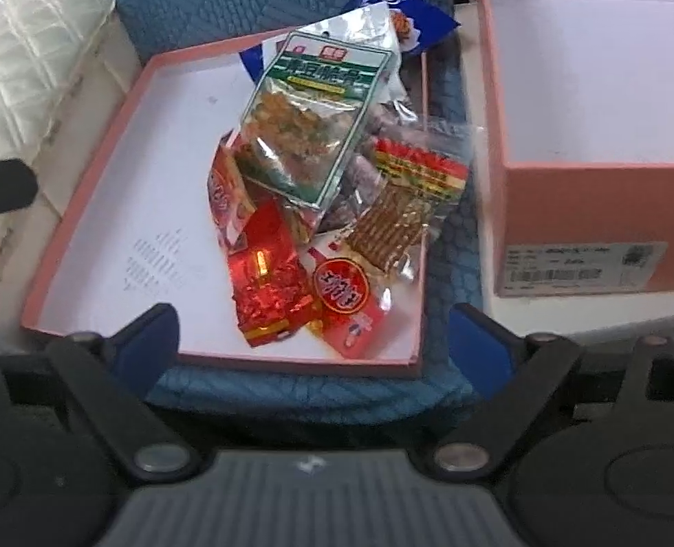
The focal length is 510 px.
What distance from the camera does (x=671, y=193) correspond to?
20.3cm

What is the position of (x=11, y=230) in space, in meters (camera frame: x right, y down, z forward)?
(-0.265, -0.025, 0.353)

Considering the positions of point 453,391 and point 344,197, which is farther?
point 344,197

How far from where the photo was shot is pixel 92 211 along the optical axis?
0.442 meters

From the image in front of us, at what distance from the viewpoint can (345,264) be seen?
348 millimetres

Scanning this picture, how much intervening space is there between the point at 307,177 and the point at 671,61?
0.353 meters

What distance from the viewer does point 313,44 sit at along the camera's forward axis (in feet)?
1.324

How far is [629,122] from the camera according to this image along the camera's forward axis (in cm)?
34.9

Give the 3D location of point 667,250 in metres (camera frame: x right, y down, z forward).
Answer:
(0.185, -0.005, 0.241)

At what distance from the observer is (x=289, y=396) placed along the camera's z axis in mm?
318

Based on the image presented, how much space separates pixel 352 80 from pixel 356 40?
0.151 feet

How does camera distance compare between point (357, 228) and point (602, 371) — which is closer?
point (602, 371)

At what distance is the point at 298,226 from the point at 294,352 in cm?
9.4

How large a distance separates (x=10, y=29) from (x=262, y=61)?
289 millimetres

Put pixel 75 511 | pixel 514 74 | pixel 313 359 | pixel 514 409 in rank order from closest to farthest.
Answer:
1. pixel 75 511
2. pixel 514 409
3. pixel 313 359
4. pixel 514 74

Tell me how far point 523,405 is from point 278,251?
0.299 metres

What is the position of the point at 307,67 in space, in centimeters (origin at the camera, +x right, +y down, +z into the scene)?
(-2.4, -17.1, 39.9)

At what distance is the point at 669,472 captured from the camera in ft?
0.167

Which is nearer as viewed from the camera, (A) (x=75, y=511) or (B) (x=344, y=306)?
(A) (x=75, y=511)

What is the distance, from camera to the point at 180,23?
0.483 m

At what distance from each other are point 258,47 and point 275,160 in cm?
14.5

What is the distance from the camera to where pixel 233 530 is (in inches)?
1.90

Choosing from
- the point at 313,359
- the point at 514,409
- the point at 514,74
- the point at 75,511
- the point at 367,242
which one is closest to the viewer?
the point at 75,511
